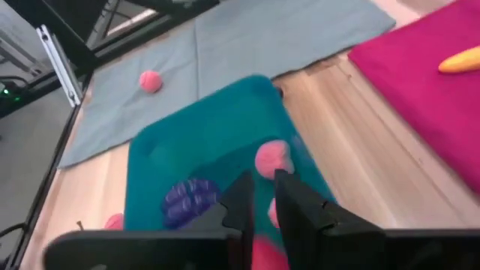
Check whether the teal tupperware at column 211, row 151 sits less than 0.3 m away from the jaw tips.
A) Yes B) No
A) Yes
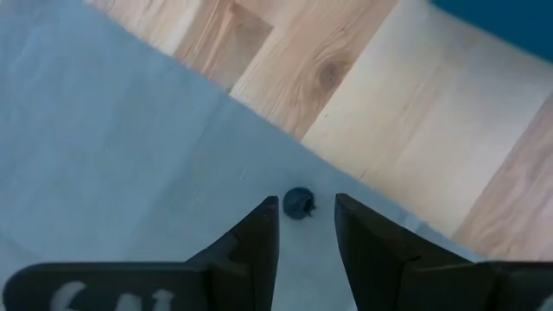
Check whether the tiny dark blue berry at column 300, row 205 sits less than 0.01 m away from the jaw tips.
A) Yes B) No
B) No
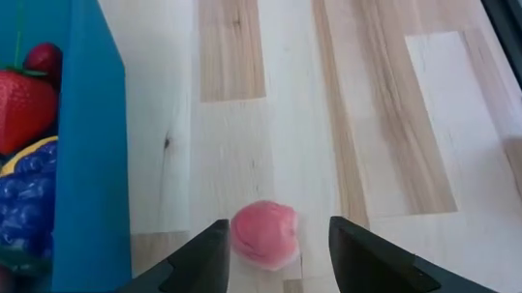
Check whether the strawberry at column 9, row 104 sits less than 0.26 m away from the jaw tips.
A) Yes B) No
A) Yes
